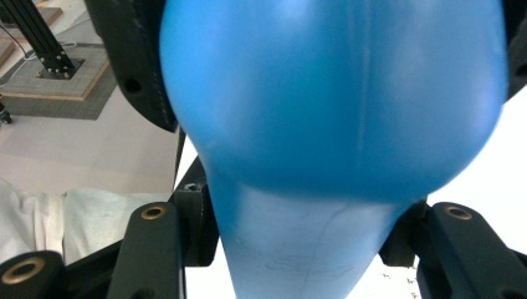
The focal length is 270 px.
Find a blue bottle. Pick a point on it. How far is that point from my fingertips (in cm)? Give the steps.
Where the fingertips would meet: at (284, 165), depth ≈ 11.2 cm
Blue bottle: at (337, 96), depth ≈ 3.8 cm
Ahead = object depth − fingertip depth = 3.8 − 11.2 = -7.4 cm
Right of the fingertips ≈ 0.2 cm
Down from the fingertips ≈ -1.4 cm
Straight-line distance = √(ahead² + right² + down²) = √((-7.4)² + 0.2² + (-1.4)²) = 7.5 cm
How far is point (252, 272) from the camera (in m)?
0.079
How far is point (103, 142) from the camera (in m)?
1.245
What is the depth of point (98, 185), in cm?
110.9
